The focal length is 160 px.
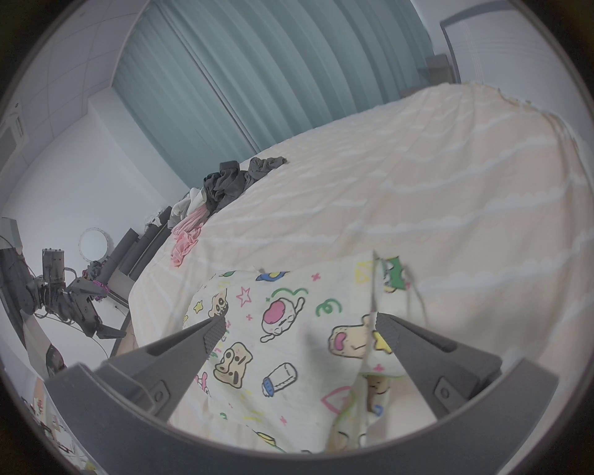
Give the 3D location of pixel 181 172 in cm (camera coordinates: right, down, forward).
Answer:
(-184.2, -104.5, 210.5)

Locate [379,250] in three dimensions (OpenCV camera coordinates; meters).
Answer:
(0.101, 0.015, 0.181)

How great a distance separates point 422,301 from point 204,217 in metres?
0.765

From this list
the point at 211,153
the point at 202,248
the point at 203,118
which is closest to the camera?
the point at 202,248

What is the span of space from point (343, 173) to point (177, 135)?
2388mm

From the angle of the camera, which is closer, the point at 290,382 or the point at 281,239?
the point at 290,382

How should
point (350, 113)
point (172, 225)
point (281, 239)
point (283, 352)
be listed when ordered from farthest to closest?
point (350, 113), point (172, 225), point (281, 239), point (283, 352)

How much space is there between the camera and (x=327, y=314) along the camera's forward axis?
0.402 ft

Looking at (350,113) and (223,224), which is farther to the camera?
(350,113)

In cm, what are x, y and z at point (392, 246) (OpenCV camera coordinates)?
(11.5, 1.1, 17.4)

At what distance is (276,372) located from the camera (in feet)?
0.346

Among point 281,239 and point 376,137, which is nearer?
point 281,239

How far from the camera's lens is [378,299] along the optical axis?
113 mm

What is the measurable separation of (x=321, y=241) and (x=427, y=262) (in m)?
0.145

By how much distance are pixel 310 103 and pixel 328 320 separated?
1.468 m

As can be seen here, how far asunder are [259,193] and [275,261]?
1.162 ft

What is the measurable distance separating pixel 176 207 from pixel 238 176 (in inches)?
12.39

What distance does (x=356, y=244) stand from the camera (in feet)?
0.665

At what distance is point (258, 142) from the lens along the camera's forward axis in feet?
4.729

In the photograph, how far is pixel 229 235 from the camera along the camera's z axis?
16.64 inches

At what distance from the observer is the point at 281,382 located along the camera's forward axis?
0.316ft

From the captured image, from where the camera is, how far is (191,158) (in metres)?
1.837

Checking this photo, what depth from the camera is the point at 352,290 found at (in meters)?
0.122
